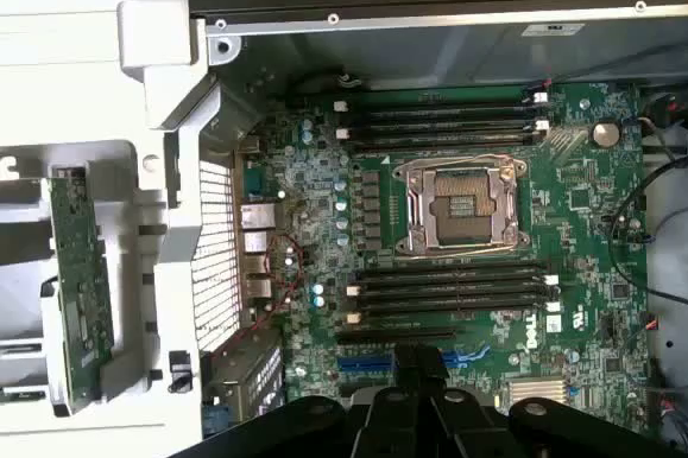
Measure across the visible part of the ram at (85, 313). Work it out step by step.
True size ≈ 16.5 cm
Endpoints: (72, 168), (93, 400)
Size in pixels = √((93 - 72)² + (400 - 168)²) = 233 px
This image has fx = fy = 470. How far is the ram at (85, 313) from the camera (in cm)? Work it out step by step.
Depth = focal length · true size / size in pixels = 470 · 16.5 / 233 = 33.3 cm
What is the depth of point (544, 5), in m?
0.214
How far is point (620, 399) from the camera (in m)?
0.363
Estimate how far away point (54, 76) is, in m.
0.375
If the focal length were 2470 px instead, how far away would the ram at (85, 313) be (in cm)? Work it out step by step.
Depth = focal length · true size / size in pixels = 2470 · 16.5 / 233 = 174.9 cm
